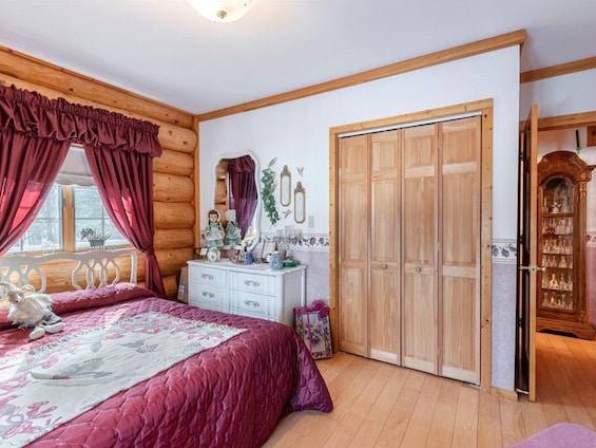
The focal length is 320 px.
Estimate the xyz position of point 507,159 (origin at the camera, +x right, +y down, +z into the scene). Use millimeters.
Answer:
(1484, -461, 2337)

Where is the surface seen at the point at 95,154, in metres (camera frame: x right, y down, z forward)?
(-1.83, -0.62, 2.82)

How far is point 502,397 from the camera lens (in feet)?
7.62

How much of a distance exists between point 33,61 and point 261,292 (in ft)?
8.64

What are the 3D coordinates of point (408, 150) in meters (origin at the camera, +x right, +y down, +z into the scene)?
(0.92, -0.62, 2.73)

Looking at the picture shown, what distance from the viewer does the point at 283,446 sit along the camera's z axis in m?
1.79

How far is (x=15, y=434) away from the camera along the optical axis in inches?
38.7

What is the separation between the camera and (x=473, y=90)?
2.44 metres

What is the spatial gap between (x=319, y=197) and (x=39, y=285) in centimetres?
250

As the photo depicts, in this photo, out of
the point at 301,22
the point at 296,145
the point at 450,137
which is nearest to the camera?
the point at 301,22

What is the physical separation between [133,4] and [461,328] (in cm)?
316

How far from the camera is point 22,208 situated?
2.37 metres

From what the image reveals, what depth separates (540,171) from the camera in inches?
150

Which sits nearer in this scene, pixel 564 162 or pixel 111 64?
pixel 111 64

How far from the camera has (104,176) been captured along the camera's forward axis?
9.44 ft

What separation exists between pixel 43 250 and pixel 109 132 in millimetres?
1169

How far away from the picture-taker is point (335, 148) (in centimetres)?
302

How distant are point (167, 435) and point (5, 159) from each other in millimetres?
2332

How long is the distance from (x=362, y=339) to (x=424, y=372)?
21.8 inches

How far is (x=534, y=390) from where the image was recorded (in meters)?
2.28

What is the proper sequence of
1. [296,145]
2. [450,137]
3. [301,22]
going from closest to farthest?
[301,22] → [450,137] → [296,145]

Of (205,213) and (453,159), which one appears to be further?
(205,213)

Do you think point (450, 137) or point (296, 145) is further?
point (296, 145)
